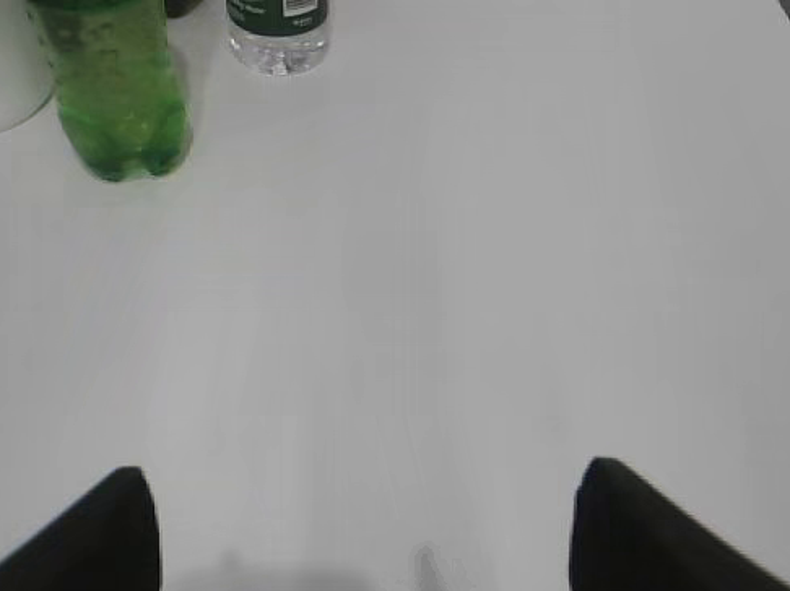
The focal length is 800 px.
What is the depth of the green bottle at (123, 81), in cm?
35.0
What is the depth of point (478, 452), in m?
0.311
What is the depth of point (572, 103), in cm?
43.3
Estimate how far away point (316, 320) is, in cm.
34.6
